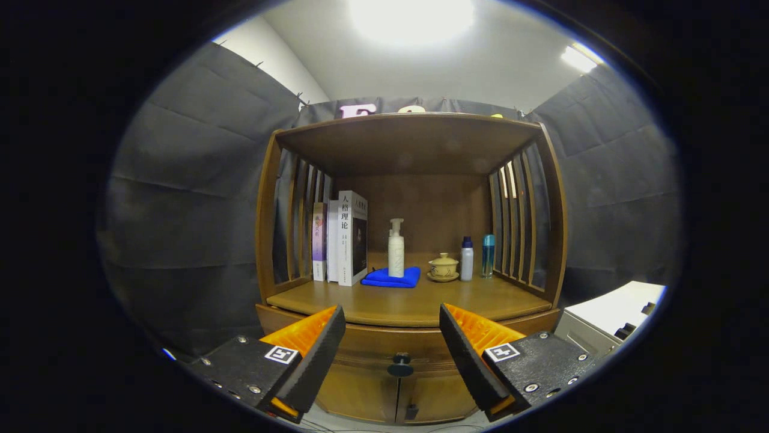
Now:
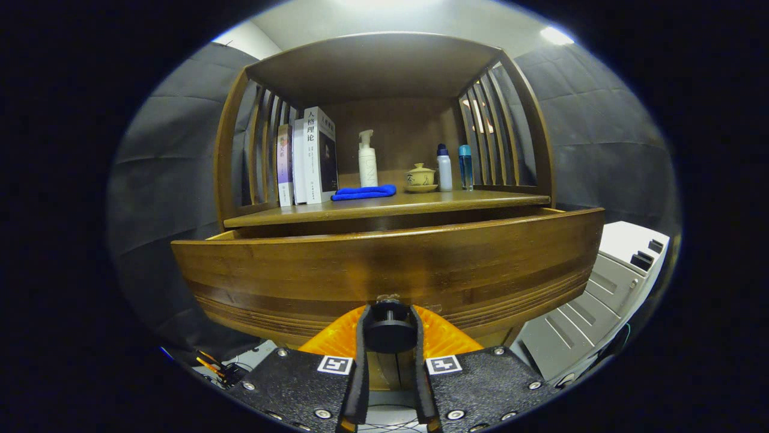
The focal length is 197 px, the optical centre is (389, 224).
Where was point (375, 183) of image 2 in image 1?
[401, 270]
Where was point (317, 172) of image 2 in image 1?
[349, 259]
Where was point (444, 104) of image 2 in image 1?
[475, 181]
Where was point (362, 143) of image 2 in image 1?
[392, 230]
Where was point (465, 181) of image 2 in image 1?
[486, 269]
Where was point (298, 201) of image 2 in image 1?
[330, 279]
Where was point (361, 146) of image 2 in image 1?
[392, 233]
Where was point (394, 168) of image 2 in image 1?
[420, 250]
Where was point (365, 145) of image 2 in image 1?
[395, 233]
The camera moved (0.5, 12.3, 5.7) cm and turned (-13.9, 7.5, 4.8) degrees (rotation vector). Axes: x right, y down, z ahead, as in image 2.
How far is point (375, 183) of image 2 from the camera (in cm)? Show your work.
Same point in image 1: (401, 270)
Lens distortion: too large to triangulate
Depth by eye ≈ 46.8 cm
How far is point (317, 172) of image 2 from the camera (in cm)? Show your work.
Same point in image 1: (349, 259)
Lens distortion: too large to triangulate
Depth by eye ≈ 39.3 cm
